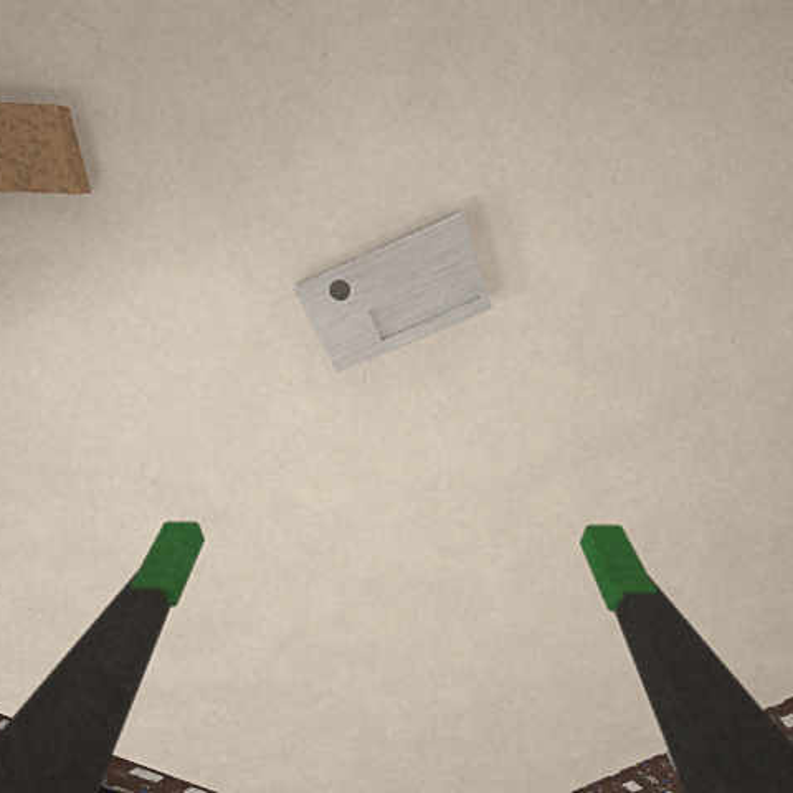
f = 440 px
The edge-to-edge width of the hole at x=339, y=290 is 14 mm.
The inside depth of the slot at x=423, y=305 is 4 mm.
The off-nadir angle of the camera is 28°.
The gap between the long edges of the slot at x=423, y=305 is 23 mm.
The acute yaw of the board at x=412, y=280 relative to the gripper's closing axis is 22°.
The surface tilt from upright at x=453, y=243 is 90°.
